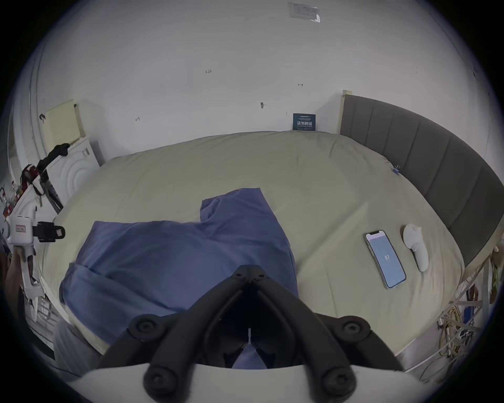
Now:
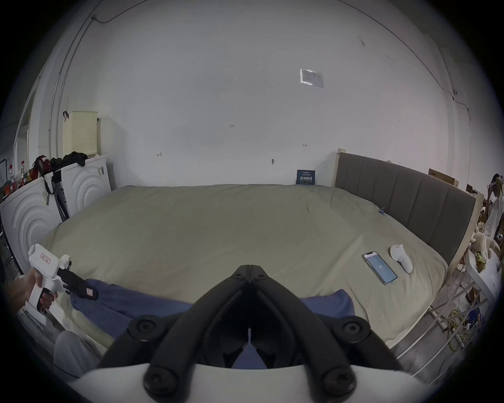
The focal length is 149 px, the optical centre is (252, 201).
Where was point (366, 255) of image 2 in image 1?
[369, 235]
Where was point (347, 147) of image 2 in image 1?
[354, 89]
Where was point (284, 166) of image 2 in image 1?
[277, 110]
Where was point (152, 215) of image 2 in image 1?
[123, 186]
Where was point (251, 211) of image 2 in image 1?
[222, 166]
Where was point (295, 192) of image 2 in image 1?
[287, 140]
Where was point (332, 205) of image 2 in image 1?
[331, 156]
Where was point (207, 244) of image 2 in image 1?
[159, 215]
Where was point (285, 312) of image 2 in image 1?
on the gripper
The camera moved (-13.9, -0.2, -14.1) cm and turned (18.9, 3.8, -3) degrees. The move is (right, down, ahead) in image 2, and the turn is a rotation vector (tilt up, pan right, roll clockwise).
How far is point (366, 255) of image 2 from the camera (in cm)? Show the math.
Match in image 1: (369, 235)
Lens distortion: too large to triangulate
Depth by eye ≈ 39.5 cm
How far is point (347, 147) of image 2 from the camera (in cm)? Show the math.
Match in image 1: (354, 89)
Lens distortion: too large to triangulate
Depth by eye ≈ 116.8 cm
